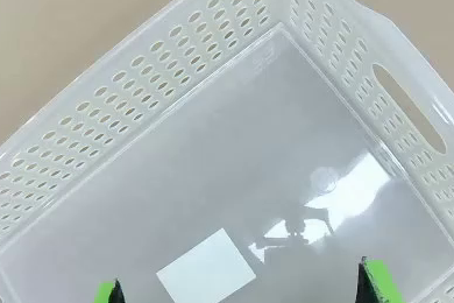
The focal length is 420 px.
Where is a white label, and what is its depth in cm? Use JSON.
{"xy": [207, 272], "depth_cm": 25.5}
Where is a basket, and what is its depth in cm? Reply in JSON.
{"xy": [201, 39], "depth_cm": 24.0}
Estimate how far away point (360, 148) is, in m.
0.255
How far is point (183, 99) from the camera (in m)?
0.273
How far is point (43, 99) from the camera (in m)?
0.291
